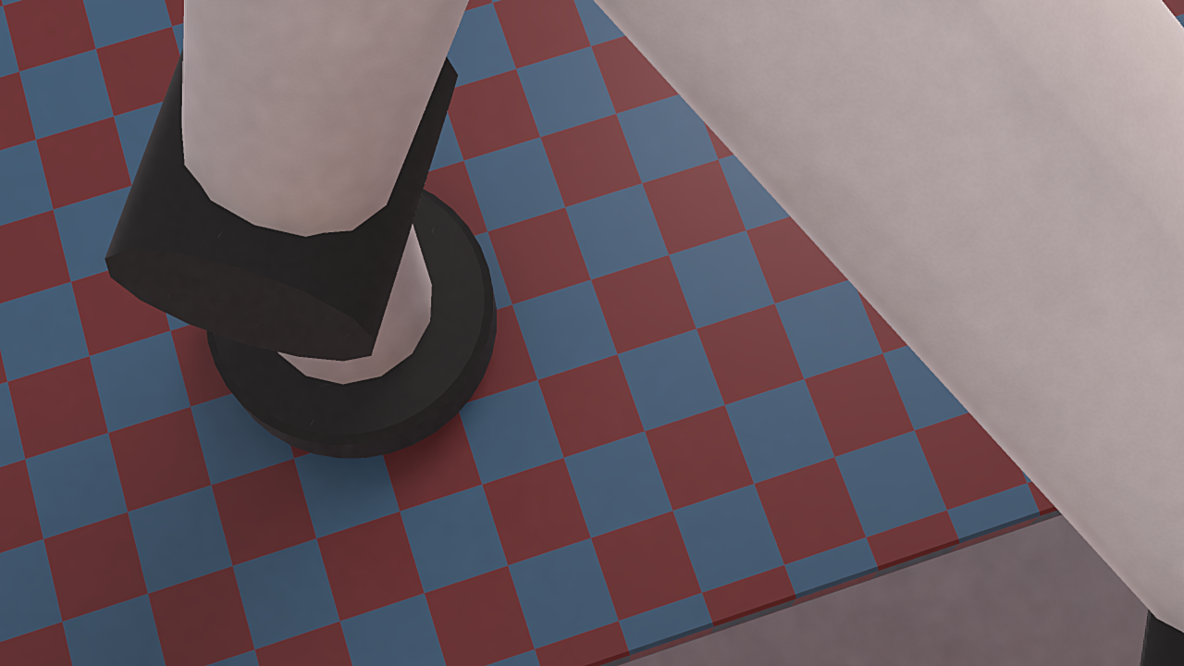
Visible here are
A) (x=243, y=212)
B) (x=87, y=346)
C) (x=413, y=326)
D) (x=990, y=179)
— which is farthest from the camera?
(x=87, y=346)

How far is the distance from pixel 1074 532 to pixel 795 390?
816 mm

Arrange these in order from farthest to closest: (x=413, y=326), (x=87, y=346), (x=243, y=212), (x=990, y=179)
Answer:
(x=87, y=346), (x=413, y=326), (x=243, y=212), (x=990, y=179)

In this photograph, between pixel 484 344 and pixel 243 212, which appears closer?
pixel 243 212

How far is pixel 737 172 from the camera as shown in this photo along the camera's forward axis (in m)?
0.845

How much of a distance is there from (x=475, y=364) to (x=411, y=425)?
0.140ft

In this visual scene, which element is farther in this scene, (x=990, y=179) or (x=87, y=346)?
(x=87, y=346)

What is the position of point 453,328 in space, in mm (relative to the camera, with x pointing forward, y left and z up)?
(783, 67, 2)

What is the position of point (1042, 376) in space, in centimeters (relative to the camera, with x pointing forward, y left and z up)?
(31.1, -8.7, -0.8)

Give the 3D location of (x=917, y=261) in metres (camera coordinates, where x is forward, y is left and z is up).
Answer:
(0.307, -0.062, 0.014)

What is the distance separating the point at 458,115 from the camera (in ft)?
2.812

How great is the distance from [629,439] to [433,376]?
0.103 m

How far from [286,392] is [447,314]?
86 mm

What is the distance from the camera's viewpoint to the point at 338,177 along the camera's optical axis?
1.736 ft

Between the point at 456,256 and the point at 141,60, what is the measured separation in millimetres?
220

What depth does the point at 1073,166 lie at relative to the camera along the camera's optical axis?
291 mm

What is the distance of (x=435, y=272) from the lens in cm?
79.2

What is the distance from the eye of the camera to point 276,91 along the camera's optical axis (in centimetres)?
46.0

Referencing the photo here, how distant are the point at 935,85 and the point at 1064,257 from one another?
4.1cm

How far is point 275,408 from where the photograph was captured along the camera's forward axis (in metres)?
0.772

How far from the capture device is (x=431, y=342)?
30.75 inches

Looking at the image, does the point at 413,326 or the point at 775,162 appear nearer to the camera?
the point at 775,162

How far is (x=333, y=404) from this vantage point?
772 mm
